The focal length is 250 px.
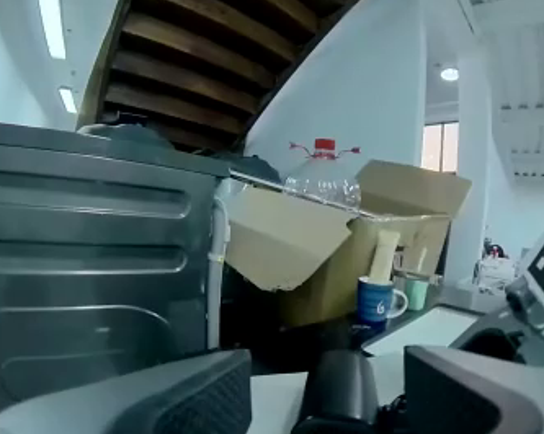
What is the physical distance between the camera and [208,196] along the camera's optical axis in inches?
17.76

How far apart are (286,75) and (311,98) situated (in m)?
0.280

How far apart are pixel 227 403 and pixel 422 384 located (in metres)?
0.067

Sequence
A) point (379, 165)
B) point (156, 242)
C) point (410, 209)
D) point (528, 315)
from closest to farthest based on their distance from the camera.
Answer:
1. point (528, 315)
2. point (156, 242)
3. point (410, 209)
4. point (379, 165)

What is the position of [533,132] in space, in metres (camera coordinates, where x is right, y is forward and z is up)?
(3.472, 2.124, 1.228)

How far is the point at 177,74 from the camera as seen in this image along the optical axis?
165.8cm

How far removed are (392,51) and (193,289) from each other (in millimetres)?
1586

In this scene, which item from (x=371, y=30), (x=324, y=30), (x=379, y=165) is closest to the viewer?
(x=379, y=165)

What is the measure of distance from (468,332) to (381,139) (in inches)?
49.31

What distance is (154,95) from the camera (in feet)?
5.821

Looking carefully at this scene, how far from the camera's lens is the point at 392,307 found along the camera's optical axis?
0.465 m

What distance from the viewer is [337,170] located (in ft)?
2.283

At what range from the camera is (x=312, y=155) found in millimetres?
730

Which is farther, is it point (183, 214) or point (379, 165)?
point (379, 165)

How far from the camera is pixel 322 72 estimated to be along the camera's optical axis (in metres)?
1.653

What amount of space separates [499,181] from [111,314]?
16.613ft

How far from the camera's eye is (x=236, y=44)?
156.6 centimetres

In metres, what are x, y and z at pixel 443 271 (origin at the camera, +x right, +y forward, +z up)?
(1.288, 1.559, -0.420)

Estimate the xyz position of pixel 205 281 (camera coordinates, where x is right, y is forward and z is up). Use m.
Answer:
(-0.128, 0.462, -0.121)

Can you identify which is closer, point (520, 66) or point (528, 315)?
point (528, 315)

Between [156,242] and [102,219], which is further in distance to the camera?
[156,242]

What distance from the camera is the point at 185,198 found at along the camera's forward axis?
0.429 m

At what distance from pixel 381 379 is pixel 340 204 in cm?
45.4
